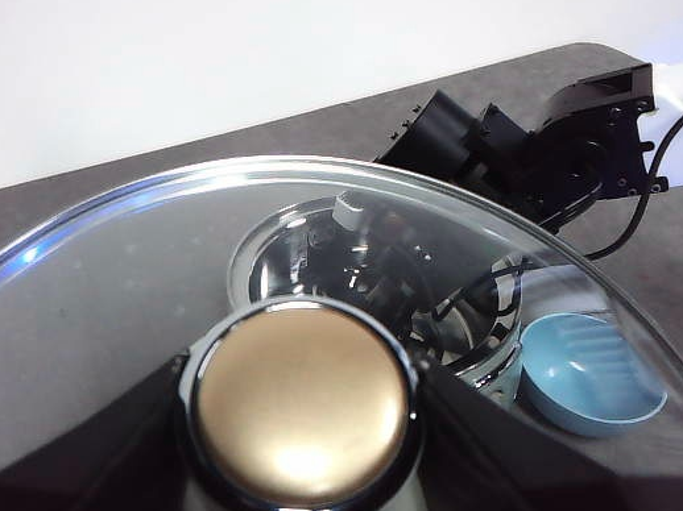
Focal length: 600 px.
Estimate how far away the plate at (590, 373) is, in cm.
48.9
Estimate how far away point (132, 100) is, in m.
0.849
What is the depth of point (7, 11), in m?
0.711
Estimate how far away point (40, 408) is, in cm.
20.2
